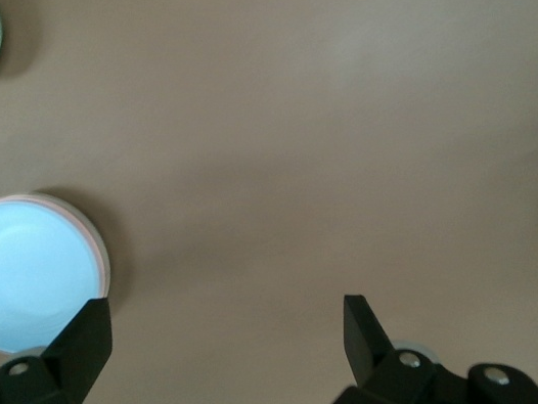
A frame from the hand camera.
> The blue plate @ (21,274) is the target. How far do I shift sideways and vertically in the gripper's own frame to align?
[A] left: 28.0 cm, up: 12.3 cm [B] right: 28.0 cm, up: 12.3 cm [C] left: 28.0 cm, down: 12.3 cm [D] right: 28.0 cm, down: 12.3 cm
C
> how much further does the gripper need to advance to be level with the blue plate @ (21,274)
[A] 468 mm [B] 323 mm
B
